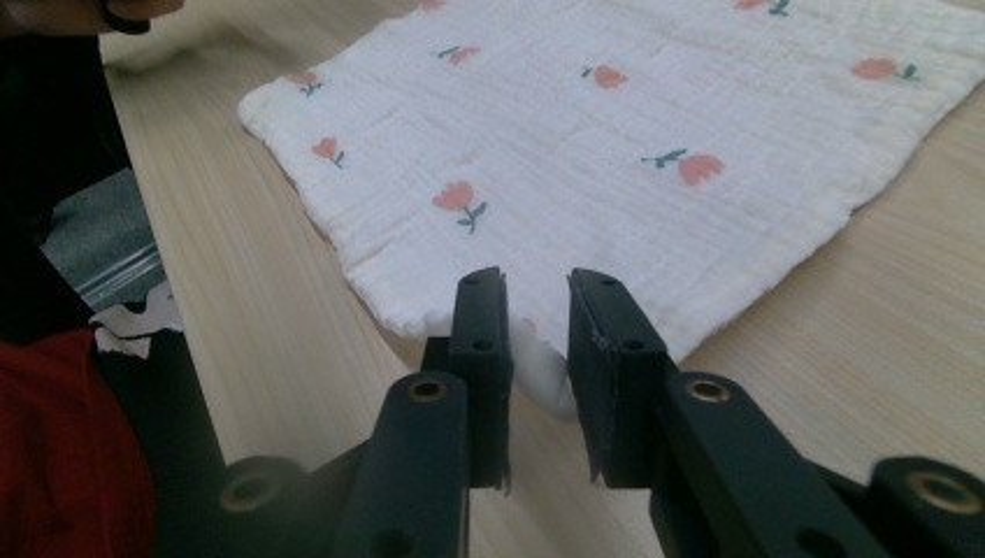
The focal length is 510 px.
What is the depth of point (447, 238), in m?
0.195
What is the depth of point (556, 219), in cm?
19.0
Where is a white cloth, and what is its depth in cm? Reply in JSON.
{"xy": [470, 140], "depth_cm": 22.9}
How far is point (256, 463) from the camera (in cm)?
6.1
